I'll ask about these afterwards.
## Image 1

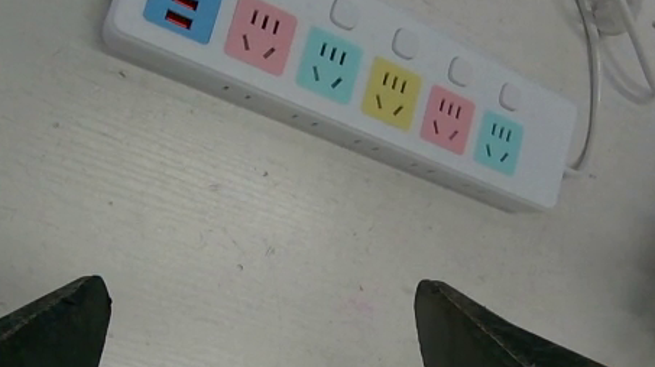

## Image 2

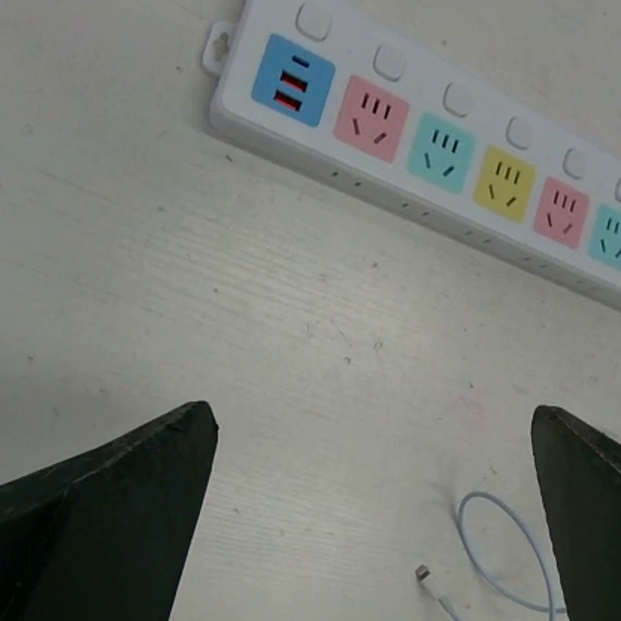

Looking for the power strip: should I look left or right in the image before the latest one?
Left.
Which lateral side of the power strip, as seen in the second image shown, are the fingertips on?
Left.
